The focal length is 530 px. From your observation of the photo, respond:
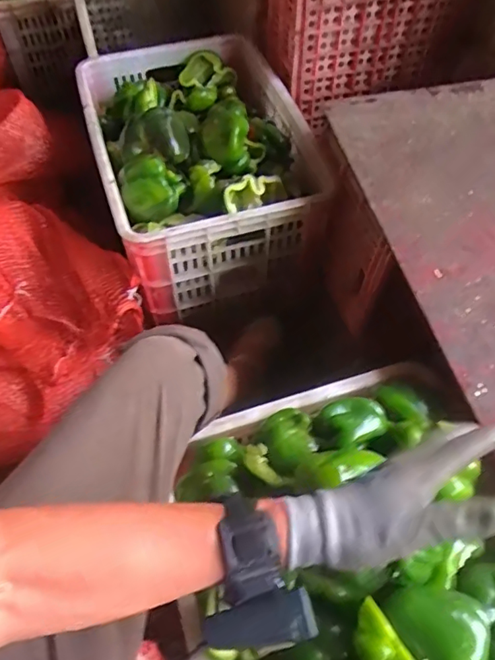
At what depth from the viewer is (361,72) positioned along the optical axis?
1.02m

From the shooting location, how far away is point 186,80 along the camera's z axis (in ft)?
3.64

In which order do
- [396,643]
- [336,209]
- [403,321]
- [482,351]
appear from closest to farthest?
[396,643] → [482,351] → [336,209] → [403,321]

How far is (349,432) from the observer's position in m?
0.56

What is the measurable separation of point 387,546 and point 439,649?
0.16m

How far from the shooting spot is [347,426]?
560 mm

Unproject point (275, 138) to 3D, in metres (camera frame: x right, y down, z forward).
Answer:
(0.054, -0.370, 1.021)

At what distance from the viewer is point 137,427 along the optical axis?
48.3 cm

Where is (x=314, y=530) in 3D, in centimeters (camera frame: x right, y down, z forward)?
(4.4, 13.1, 34.7)

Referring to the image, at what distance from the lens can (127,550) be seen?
331 mm

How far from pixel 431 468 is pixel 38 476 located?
33.6 cm

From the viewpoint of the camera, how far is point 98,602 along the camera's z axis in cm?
32.8

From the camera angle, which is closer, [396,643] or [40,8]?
[396,643]

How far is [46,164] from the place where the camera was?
1106 millimetres

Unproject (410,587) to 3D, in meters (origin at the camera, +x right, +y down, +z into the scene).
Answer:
(0.144, 0.226, 0.467)

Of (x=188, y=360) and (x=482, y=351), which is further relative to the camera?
(x=482, y=351)

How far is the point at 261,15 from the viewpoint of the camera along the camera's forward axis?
1078 millimetres

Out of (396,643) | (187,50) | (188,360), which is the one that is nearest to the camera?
(396,643)

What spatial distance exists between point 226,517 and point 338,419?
244mm

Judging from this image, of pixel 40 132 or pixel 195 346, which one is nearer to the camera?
pixel 195 346

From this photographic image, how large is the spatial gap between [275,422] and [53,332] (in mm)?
544

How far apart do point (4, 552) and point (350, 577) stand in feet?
0.98

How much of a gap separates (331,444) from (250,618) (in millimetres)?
245
